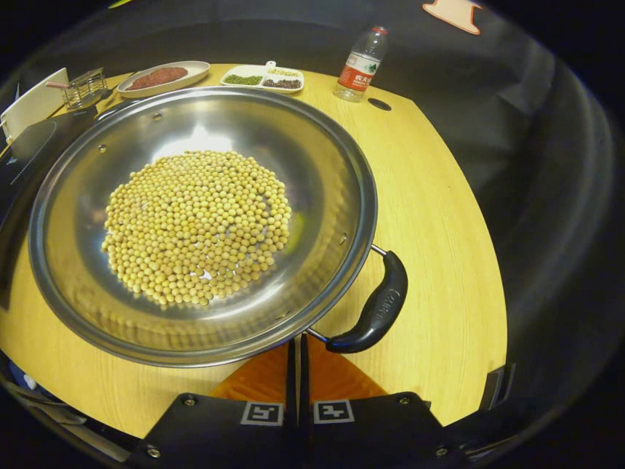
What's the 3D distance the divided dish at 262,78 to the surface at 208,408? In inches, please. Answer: 20.8 inches
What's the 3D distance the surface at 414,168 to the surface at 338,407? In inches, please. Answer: 13.5 inches
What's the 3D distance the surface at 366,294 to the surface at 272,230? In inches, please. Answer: 3.9 inches
